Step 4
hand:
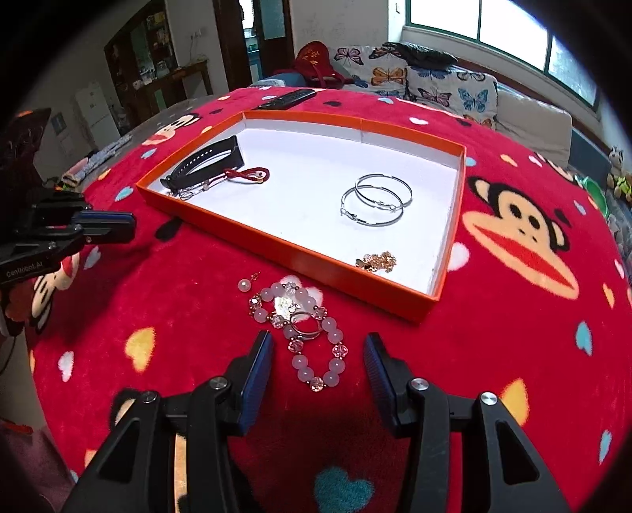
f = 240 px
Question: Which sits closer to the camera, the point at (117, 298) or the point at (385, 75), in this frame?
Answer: The point at (117, 298)

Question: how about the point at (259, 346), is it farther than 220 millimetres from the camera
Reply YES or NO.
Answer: NO

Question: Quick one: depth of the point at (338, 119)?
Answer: 236 millimetres

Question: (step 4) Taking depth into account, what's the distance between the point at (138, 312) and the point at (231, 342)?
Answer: 83 millimetres

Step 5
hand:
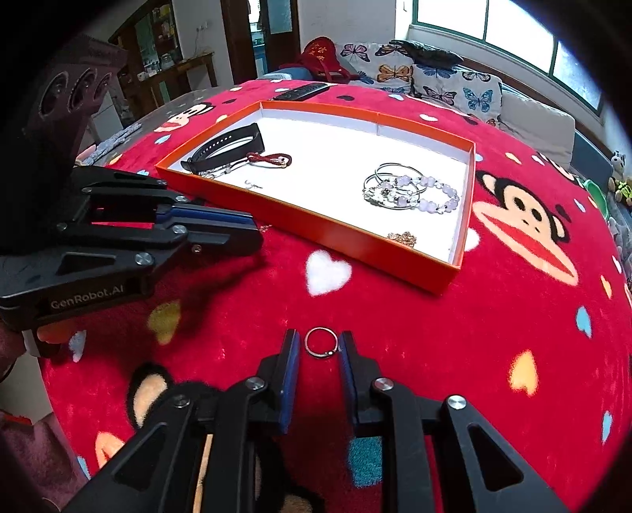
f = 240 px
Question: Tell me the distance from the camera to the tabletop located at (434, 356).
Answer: 117 millimetres

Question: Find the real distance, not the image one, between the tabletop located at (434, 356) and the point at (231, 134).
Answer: 306 millimetres

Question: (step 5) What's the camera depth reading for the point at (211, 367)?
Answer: 119 millimetres

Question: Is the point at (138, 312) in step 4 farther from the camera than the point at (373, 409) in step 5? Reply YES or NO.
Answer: YES

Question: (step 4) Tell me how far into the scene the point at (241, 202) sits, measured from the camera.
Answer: 195 millimetres

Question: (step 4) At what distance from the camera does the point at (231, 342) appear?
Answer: 127 millimetres

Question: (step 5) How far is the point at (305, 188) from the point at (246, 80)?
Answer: 2739 millimetres

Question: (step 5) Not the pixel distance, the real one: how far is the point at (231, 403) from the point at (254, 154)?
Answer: 226 millimetres

